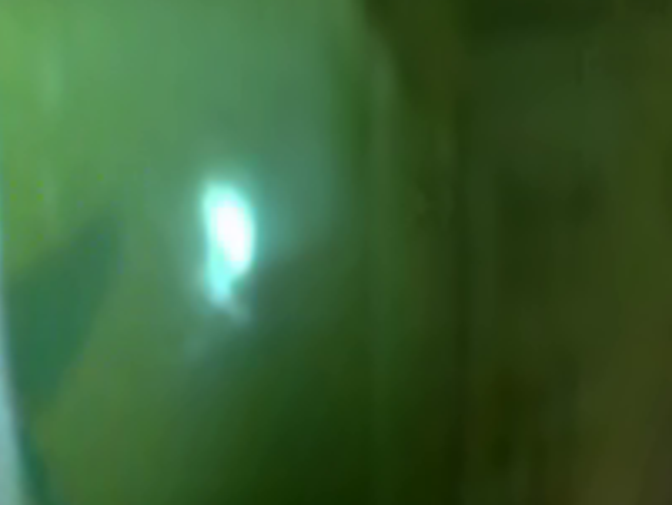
range to the point at (x=640, y=5) (mm): 82
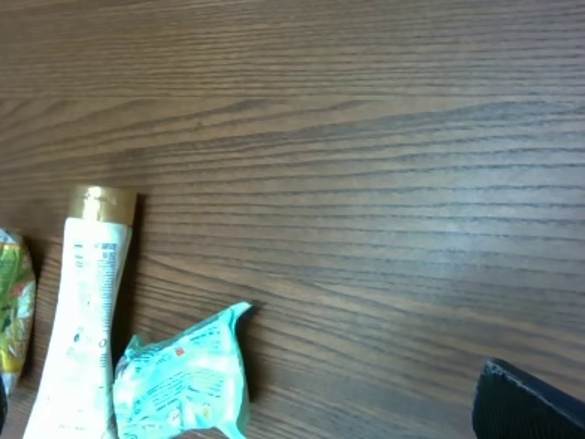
range to the point at (x=242, y=138) (mm): 342
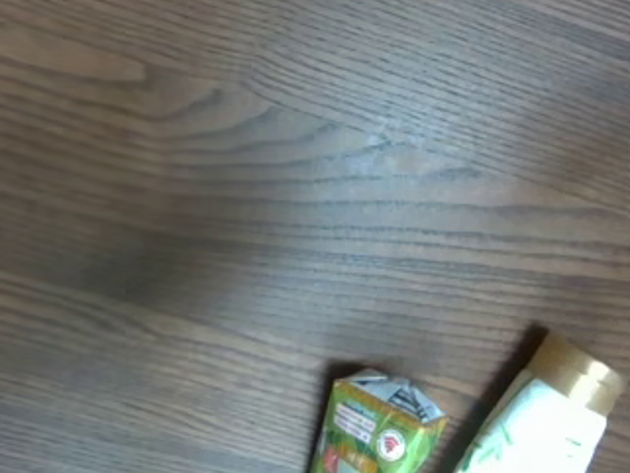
range to the point at (x=601, y=381) (mm): 339
